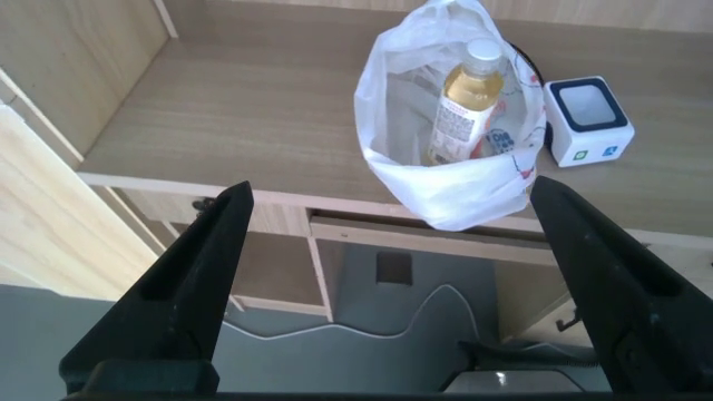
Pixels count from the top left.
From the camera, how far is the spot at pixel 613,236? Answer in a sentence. It's about 3.8 inches away.
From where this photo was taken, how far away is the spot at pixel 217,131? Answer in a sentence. That's 21.6 inches.
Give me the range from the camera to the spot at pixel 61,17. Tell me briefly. About 18.4 inches from the camera.
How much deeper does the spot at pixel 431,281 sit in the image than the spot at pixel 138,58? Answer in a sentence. The spot at pixel 431,281 sits 21.8 inches further back.
